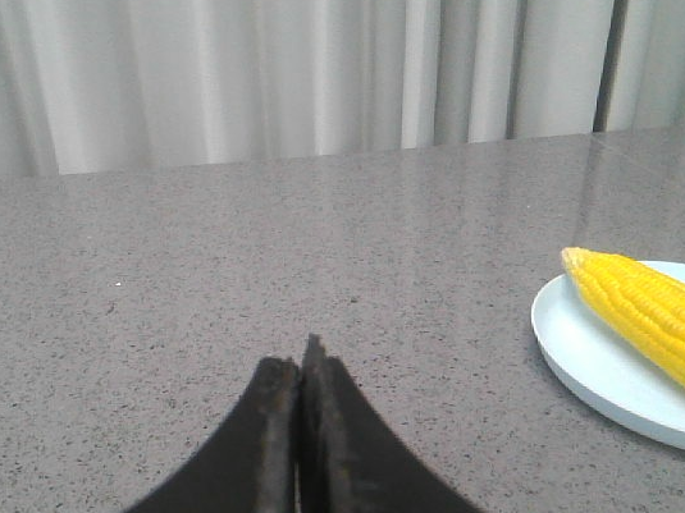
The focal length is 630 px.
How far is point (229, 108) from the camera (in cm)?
73.5
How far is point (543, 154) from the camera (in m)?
0.74
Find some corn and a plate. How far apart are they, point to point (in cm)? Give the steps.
Corn: at (651, 307), depth ~ 36.5 cm
Plate: at (604, 371), depth ~ 37.7 cm
Offset in the image plane ~ 4.4 cm
Depth offset = 37.7 - 36.5 = 1.2 cm
Straight-line distance = sqrt(offset in the image plane**2 + depth offset**2) = sqrt(4.4**2 + 1.2**2) = 4.6 cm
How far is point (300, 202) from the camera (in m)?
0.64
